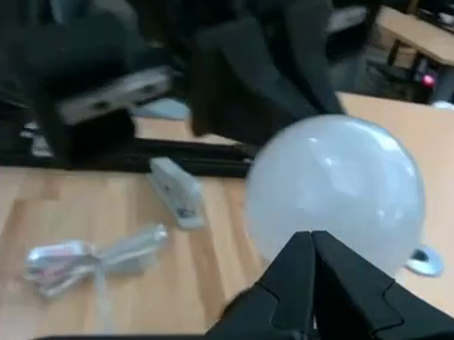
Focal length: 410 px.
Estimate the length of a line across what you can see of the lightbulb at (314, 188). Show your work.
Actual span ≈ 5.5 cm
Edges: (248, 180), (423, 202)
Span in pixels = √((423 − 248)² + (202 − 180)²) = 176 px
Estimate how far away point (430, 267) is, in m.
0.55
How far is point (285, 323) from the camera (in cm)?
6.2
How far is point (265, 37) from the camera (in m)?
0.18
